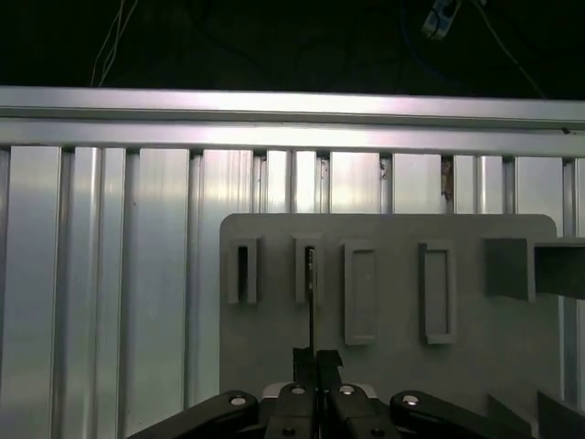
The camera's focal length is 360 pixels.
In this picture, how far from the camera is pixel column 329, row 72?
about 106.8 cm

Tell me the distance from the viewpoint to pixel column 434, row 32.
about 107.9 cm

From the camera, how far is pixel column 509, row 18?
about 108.9 cm

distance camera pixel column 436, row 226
about 22.0 cm

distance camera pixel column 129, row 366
about 22.1 cm

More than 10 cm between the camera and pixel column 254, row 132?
yes

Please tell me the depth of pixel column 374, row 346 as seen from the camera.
about 21.6 cm

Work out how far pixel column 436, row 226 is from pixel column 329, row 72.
about 96.0 cm

